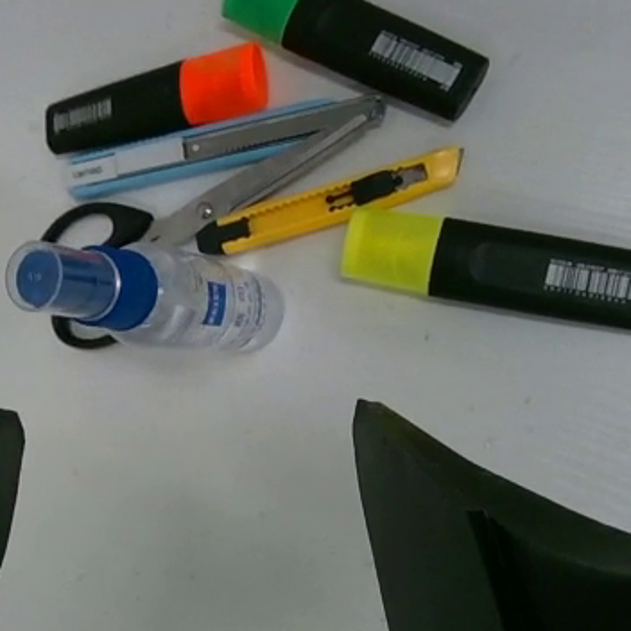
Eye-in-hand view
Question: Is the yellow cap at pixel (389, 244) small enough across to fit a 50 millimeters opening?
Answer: Yes

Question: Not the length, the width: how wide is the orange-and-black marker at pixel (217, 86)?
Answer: Maybe 26 millimeters.

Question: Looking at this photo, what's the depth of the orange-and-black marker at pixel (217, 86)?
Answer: Depth: 277 millimeters.

